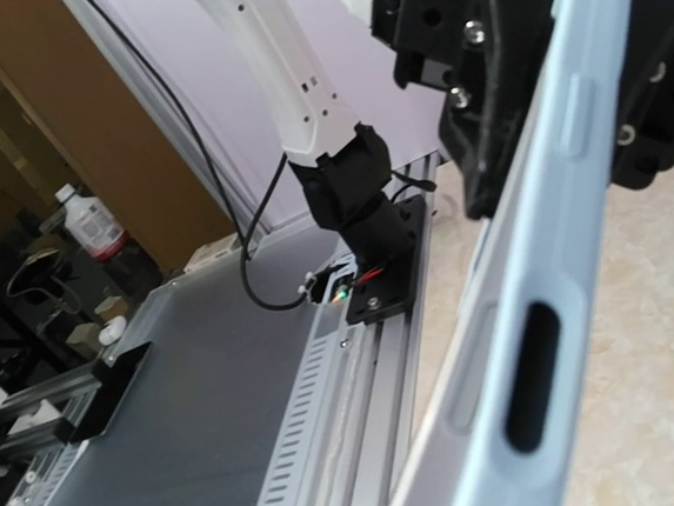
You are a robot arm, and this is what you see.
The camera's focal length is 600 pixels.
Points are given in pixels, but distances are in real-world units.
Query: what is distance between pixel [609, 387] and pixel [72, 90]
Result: Roughly 62.8 inches
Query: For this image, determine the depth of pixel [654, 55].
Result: Roughly 5.0 inches
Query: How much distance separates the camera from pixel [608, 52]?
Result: Roughly 3.5 inches
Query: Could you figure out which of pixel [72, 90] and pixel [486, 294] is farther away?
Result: Pixel [72, 90]
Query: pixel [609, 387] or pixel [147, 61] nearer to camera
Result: Pixel [609, 387]
